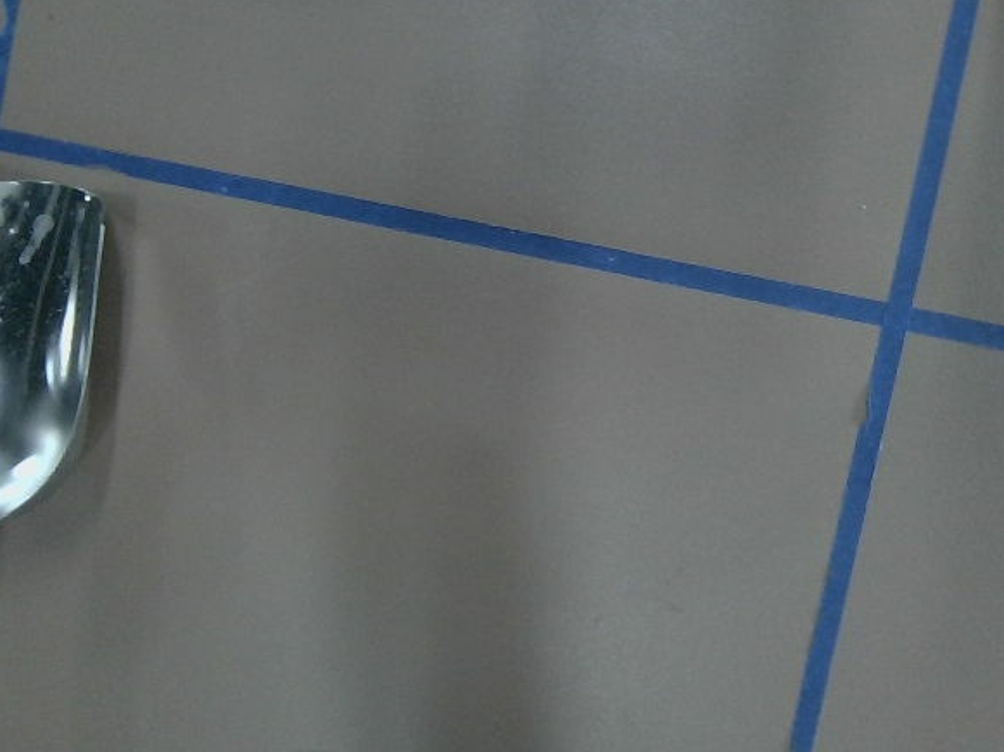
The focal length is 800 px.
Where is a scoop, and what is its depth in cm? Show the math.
Pixel: (28, 237)
Opposite edges: (28, 182), (28, 500)
Span in pixels = 500 - 182 = 318 px
True span ≈ 13.6 cm
Distance = focal length · true span / span in pixels = 800 · 13.6 / 318 = 34.2 cm
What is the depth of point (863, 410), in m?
0.332
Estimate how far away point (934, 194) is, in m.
0.327
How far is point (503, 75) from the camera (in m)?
0.339
